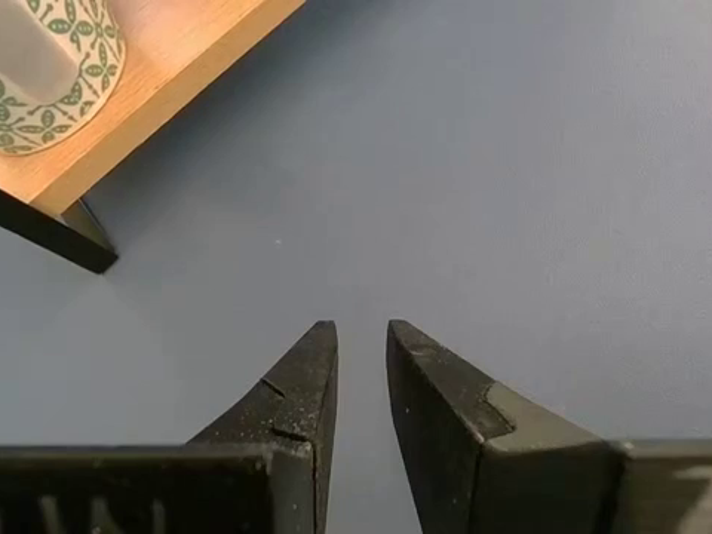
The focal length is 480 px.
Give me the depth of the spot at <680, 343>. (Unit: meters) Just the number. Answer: 0.132
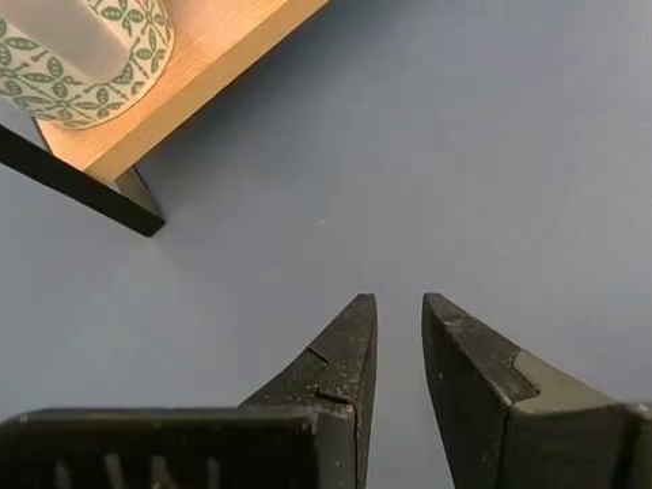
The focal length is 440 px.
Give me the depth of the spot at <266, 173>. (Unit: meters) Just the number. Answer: 0.201
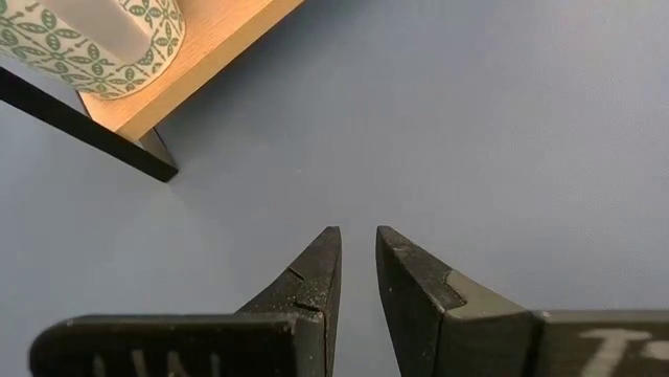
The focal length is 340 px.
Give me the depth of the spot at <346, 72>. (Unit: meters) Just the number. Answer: 0.194
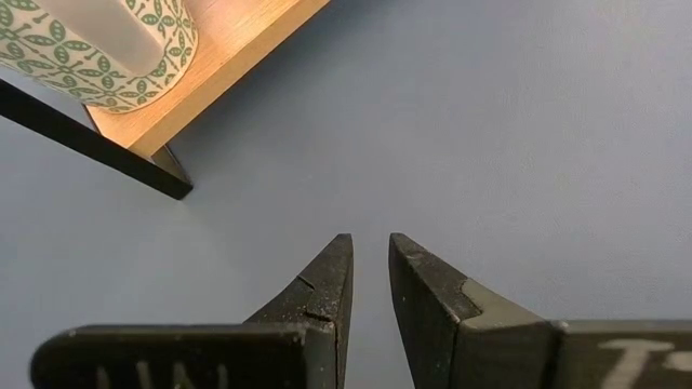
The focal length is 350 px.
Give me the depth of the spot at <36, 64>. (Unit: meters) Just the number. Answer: 0.137
